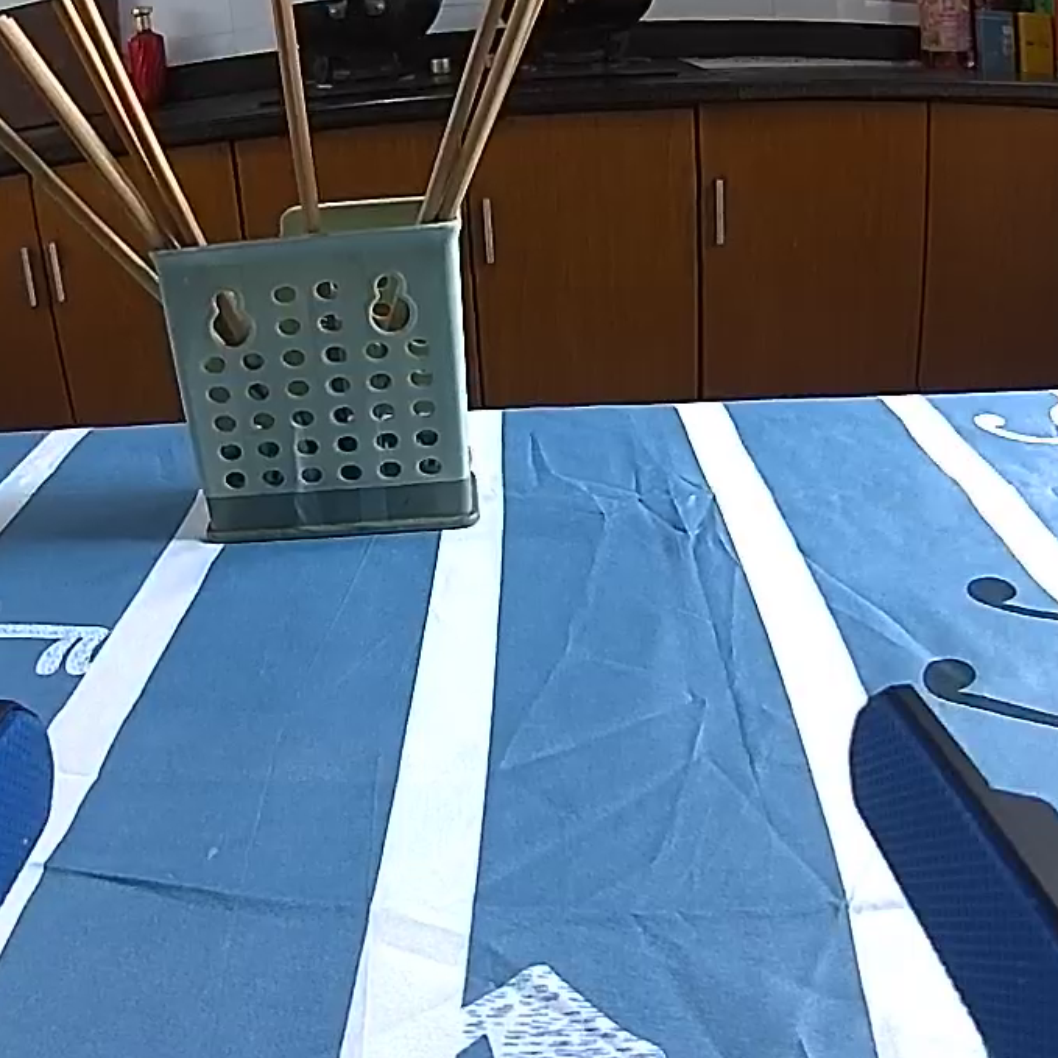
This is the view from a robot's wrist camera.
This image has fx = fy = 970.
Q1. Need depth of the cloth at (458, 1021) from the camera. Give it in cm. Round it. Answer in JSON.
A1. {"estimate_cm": 20}

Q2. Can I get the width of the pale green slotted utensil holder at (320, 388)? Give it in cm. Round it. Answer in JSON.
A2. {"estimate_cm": 13}

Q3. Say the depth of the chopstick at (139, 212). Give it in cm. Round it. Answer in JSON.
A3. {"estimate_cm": 38}

